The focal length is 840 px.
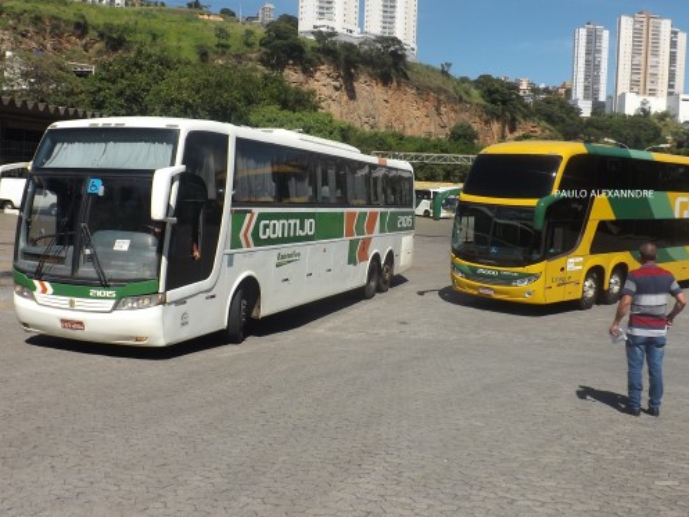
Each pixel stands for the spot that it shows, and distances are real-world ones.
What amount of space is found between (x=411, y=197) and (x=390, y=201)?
6.30 ft

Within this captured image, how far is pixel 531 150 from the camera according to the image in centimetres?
1862

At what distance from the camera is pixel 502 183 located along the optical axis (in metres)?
18.5

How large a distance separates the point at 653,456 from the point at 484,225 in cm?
1164

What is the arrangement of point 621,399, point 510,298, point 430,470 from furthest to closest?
point 510,298, point 621,399, point 430,470

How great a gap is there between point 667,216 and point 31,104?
28.1 metres

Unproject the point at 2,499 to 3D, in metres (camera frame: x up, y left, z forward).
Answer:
(-1.63, 2.31, 5.63)

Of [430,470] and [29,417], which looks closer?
[430,470]

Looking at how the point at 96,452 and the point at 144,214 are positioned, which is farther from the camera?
the point at 144,214

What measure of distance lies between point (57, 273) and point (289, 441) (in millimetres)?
5023

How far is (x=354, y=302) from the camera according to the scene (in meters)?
19.2

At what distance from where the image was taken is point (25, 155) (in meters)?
41.3

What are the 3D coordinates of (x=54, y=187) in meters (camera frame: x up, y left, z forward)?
(0.93, 3.83, 11.08)

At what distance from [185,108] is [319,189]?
39.8 m

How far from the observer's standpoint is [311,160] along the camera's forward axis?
15.6m

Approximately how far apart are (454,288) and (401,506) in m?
13.8

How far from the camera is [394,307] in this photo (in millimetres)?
18506

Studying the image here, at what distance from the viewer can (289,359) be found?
11.7m

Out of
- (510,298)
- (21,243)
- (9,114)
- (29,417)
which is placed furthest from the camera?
(9,114)

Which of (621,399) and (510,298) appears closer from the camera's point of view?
(621,399)

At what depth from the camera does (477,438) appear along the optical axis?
25.0ft

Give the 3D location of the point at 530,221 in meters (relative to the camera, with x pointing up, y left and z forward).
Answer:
(0.79, -3.93, 17.87)

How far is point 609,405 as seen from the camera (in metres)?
9.27
